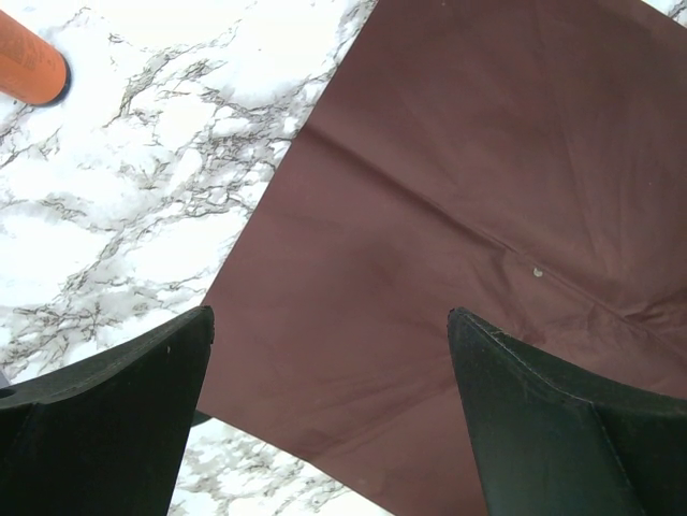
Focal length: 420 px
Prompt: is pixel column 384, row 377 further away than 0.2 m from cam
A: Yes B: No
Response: A

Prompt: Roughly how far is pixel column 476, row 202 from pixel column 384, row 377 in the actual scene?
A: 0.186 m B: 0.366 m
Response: A

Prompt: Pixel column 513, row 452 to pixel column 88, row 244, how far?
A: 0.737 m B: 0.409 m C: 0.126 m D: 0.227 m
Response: B

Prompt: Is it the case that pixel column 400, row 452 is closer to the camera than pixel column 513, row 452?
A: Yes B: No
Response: B

